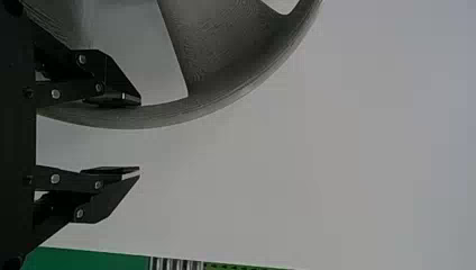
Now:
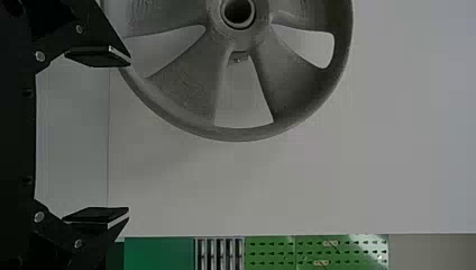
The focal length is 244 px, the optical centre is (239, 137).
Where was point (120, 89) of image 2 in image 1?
out of view
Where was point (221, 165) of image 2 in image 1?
[124, 144]
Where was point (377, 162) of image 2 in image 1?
[354, 166]
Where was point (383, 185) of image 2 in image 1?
[356, 199]
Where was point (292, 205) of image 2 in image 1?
[222, 211]
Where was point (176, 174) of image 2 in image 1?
[56, 149]
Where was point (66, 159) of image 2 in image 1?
out of view
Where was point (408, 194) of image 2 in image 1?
[388, 215]
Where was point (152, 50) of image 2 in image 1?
out of view
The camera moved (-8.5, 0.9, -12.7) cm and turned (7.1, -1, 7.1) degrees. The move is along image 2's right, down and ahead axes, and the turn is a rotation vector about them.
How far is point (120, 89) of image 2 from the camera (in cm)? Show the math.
In image 1: out of view, so can't triangulate
Depth by eye ~ 37.5 cm
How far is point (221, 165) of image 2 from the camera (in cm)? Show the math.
In image 1: (124, 144)
Lens distortion: small
Corrected for the turn = (124, 144) rotated by (-7.1, 1, -7.1) degrees = (131, 188)
Parallax in x = 131 - 221 = -90 px
Pixels from centre = 131 - 239 = -108 px
Depth = (focal length * move right - pixels from centre * move ahead) / parallax = (244 * (-8.5) - (-108) * (-12.7)) / (-90) = (-2074 - 1371.6) / (-90) = -3445.6 / (-90) = 38.3 cm
